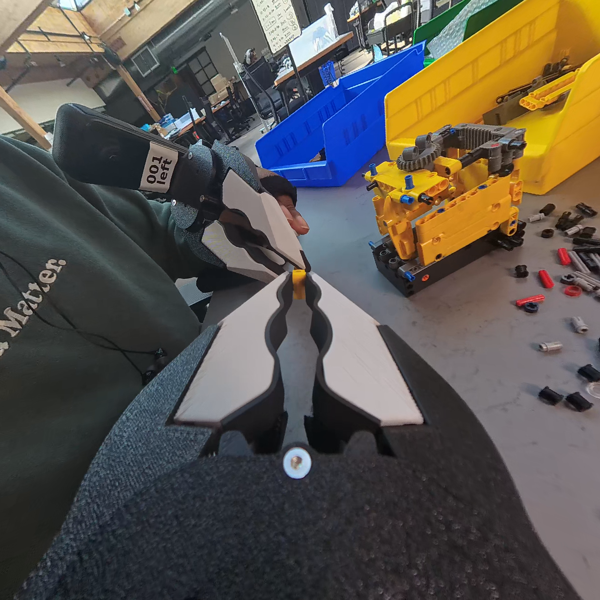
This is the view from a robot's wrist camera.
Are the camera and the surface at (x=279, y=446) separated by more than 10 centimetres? Yes
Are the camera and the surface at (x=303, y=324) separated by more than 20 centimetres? Yes
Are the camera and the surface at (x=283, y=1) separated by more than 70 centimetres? Yes
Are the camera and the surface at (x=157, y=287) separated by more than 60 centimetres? No
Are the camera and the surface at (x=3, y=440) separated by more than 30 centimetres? No
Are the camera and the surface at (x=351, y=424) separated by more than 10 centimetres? No
